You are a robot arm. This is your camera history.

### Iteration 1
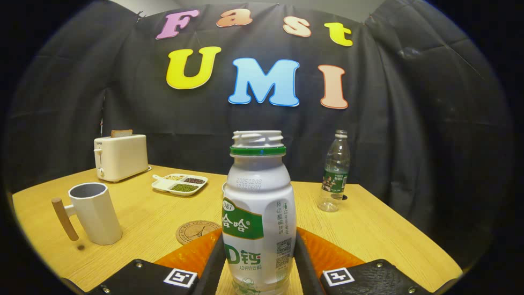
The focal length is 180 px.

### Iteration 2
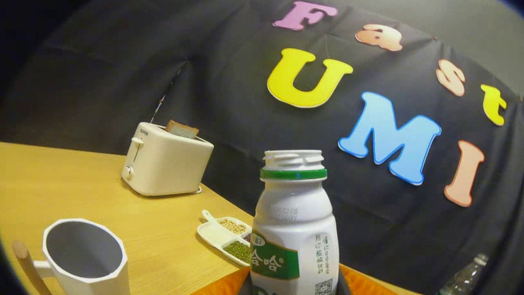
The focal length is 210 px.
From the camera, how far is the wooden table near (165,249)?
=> That's 12 inches.
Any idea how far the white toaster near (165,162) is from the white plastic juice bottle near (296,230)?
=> It's about 19 inches.
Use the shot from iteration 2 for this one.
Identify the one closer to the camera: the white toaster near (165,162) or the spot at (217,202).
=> the white toaster near (165,162)
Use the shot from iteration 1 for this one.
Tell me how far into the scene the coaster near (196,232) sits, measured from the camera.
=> The coaster near (196,232) sits about 10 inches away.
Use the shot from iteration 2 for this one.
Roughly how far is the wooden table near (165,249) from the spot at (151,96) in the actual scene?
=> I get 44 inches.
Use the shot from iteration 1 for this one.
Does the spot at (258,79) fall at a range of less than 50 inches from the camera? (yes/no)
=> Yes
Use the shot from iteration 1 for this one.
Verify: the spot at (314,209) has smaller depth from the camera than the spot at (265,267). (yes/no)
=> No
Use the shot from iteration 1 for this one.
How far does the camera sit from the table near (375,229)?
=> 11 inches.
